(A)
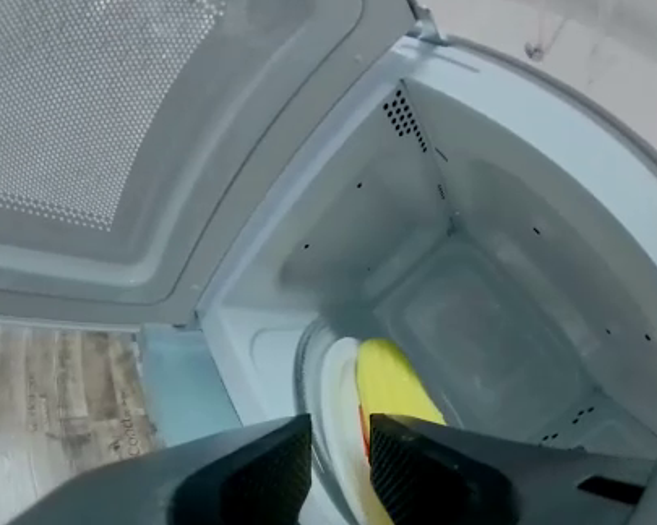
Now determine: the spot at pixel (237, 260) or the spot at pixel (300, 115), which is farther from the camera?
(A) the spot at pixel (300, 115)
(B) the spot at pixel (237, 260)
B
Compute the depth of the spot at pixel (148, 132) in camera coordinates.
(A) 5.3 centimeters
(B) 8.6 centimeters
B
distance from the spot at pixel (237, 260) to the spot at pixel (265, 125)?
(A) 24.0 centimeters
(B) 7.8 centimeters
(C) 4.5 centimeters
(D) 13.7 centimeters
B
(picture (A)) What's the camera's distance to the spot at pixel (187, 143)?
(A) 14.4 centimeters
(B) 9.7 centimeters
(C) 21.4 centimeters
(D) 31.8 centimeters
B
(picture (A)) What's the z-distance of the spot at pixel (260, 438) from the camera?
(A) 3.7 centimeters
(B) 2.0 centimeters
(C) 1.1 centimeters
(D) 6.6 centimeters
D
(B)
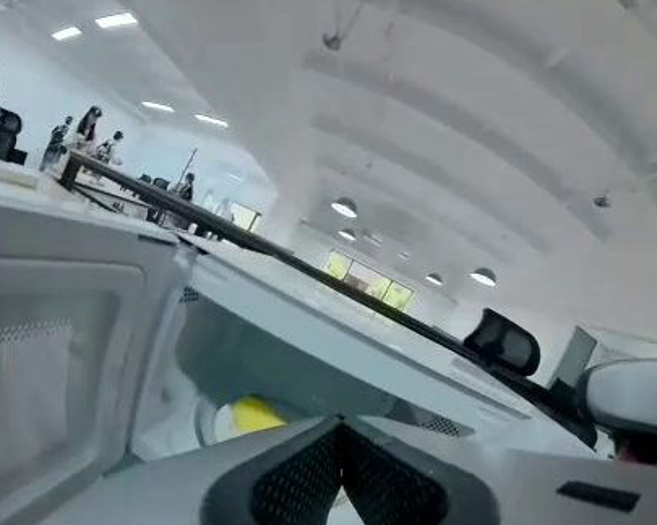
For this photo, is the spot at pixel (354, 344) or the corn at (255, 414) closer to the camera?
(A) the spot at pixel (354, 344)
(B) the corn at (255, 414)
A
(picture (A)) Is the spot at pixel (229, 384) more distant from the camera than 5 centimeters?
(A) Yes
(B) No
A
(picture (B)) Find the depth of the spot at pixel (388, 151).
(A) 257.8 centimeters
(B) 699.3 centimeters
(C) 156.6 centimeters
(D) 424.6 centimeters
D
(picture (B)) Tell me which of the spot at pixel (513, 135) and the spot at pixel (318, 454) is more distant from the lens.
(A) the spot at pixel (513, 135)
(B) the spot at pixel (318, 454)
A
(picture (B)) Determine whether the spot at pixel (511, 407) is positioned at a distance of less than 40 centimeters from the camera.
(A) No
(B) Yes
B
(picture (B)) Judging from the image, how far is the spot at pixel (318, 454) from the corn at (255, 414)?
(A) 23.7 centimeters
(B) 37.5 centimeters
A
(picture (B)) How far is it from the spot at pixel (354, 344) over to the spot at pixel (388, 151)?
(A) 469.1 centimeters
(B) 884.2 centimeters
A
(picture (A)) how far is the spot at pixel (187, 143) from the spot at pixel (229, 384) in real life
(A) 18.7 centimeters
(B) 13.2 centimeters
B
